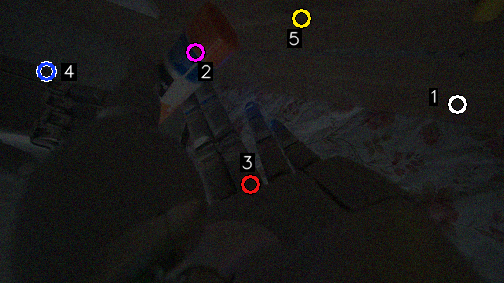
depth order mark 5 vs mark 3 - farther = mark 5
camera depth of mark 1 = 291 mm
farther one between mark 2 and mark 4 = mark 4
